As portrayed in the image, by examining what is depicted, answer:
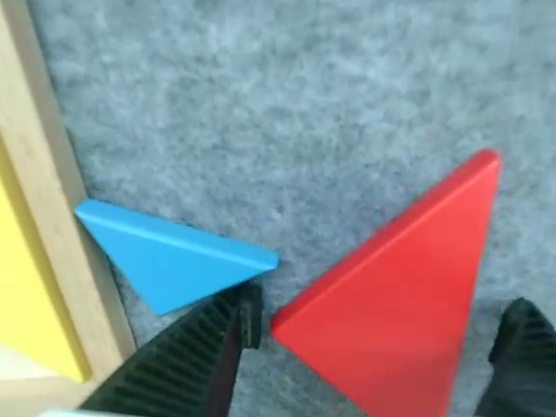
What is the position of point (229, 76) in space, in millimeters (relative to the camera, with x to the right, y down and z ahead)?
(-10, -28, 93)

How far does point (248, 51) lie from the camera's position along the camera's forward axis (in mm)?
91

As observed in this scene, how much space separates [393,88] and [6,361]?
126 mm

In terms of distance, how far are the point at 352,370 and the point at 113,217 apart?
71 millimetres

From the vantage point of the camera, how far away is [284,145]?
9.8cm

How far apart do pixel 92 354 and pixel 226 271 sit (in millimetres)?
45

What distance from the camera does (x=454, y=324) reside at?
4.18 inches

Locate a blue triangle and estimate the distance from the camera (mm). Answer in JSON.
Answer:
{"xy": [169, 255], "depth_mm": 102}

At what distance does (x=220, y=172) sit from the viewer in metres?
0.102

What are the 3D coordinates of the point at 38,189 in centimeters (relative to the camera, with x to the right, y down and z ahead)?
(-5.2, -0.4, 9.6)

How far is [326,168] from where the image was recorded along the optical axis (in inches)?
3.92

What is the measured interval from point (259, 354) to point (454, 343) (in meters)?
0.052

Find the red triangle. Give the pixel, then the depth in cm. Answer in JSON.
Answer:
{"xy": [403, 289], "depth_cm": 10.2}

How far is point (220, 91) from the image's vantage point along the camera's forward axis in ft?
0.310

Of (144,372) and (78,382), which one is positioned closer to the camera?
(144,372)

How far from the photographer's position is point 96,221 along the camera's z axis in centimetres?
9.9

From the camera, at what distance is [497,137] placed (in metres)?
0.094
